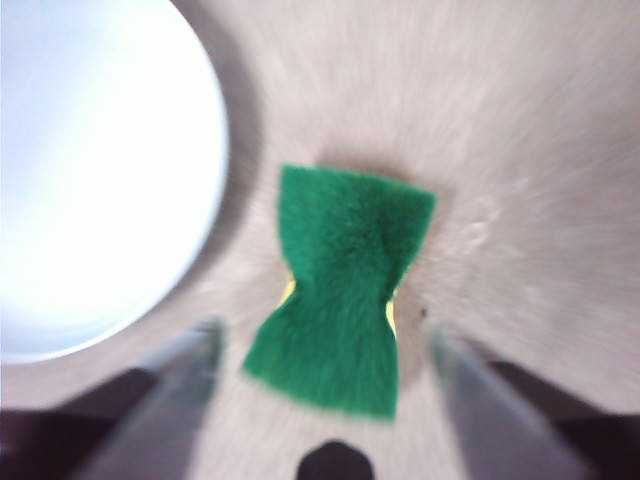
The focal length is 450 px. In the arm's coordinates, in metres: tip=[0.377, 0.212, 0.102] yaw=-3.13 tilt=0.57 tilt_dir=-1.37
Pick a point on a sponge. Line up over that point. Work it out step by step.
Sponge: pixel (354, 227)
Where the gripper would land: (341, 325)
Gap right in the picture: about 0.005 m
Gap up in the picture: about 0.040 m
Picture right, in the arm's axes = (cos(yaw), sin(yaw)) = (cos(-3.13), sin(-3.13)) = (-1.000, -0.012)
Picture up, in the arm's axes = (-sin(yaw), cos(yaw)) = (0.012, -1.000)
Move = gap right * picture right + gap up * picture up = 0.005 * (-1.000, -0.012) + 0.040 * (0.012, -1.000) = (-0.005, -0.040) m
Goal = tip + move = (0.377, 0.212) + (-0.005, -0.040) = (0.372, 0.172) m
Length of the move = sqrt((-0.005)^2 + (-0.040)^2) = 0.040 m
Lined up to begin with (within 0.02 m)? 0.040 >= 0.02, so no
